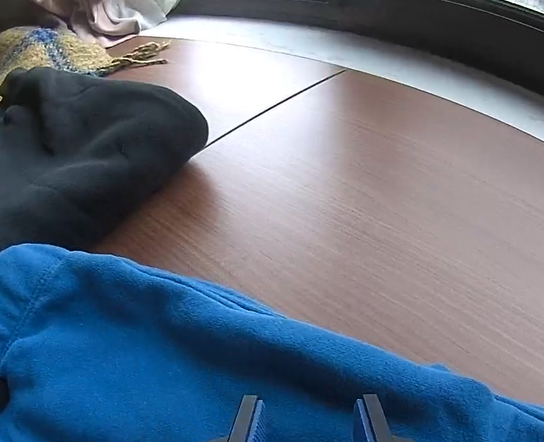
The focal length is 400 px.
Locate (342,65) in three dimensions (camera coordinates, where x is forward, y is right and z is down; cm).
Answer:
(42.8, 7.4, -17.7)

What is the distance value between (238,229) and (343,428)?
0.485 ft

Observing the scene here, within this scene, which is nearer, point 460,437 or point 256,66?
point 460,437

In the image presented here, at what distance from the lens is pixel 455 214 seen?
241 millimetres

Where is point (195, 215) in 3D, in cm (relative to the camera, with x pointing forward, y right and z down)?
(26.3, -5.0, -0.4)

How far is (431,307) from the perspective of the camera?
192mm

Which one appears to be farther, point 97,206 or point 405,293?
point 97,206

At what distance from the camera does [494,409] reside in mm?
118

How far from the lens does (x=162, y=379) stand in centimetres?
13.9

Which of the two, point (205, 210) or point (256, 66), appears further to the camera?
point (256, 66)

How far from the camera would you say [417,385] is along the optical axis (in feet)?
0.40

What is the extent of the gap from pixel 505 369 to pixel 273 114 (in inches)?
10.89

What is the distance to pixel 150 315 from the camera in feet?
0.50

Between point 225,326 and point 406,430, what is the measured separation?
7.5 cm

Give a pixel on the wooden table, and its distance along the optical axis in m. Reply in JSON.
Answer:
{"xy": [432, 215], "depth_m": 0.242}

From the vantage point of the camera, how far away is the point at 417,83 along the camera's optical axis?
0.39 m

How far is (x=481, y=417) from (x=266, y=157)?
0.767 feet

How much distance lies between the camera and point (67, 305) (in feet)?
0.52
